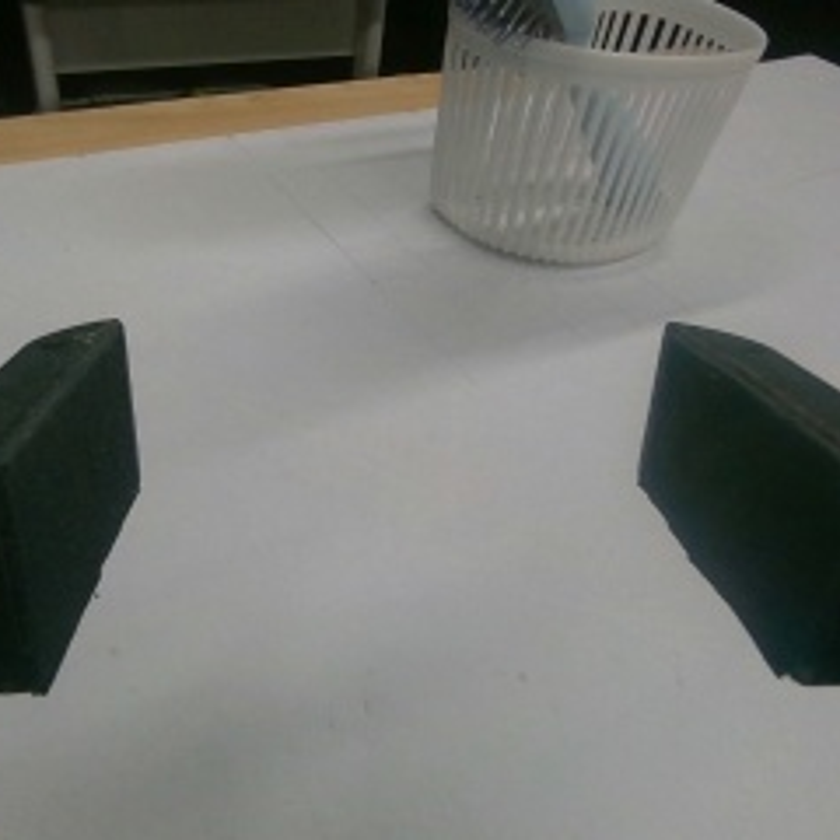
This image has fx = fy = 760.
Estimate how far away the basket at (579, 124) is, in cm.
32.3
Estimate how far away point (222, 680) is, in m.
0.19
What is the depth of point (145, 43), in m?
1.57
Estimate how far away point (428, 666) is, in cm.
19.6
